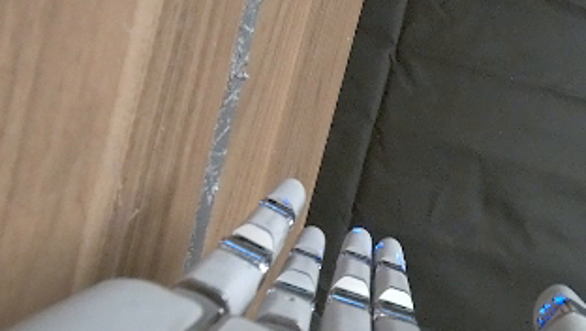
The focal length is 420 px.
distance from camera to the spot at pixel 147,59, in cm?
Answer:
approximately 19.3 centimeters
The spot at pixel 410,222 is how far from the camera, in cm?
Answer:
approximately 47.4 centimeters
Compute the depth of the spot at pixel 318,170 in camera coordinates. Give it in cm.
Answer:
approximately 50.3 centimeters
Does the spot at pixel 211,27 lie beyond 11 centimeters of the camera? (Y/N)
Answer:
Y
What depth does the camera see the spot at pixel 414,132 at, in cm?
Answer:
approximately 48.3 centimeters
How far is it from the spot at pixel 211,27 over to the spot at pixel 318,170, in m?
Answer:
approximately 0.288 meters
